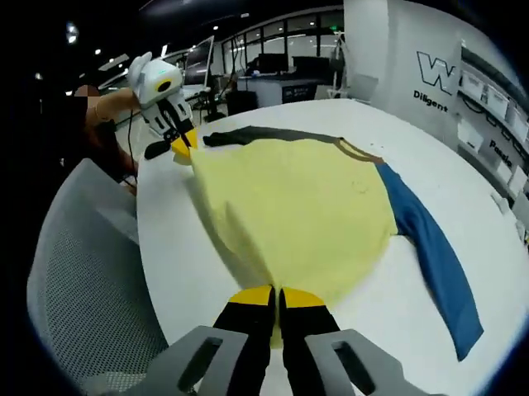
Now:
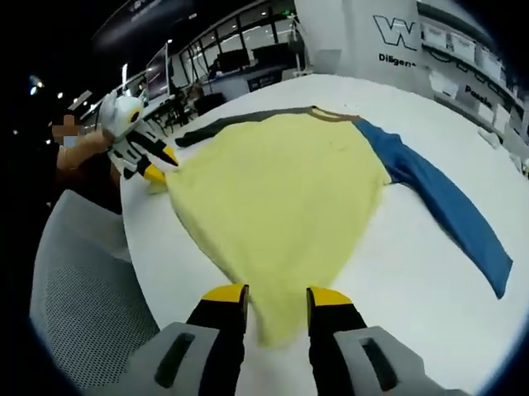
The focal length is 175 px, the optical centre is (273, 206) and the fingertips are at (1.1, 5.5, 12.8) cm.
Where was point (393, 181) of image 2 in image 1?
[399, 233]
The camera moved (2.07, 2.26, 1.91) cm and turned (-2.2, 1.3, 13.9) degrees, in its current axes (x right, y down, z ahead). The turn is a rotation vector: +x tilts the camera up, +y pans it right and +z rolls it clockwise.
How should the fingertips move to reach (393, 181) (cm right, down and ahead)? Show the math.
Same point in image 1: (399, 233)
Lens distortion: too large to triangulate
Estimated depth: about 20.1 cm
Right of the camera: about 16.8 cm
Down from the camera: about -3.4 cm
From the fingertips = (right, down, depth) - fingertips = (16.8, -3.4, 20.1) - (1.1, 5.5, 12.8) = (15.7, -8.9, 7.3) cm
Between the fingers? no
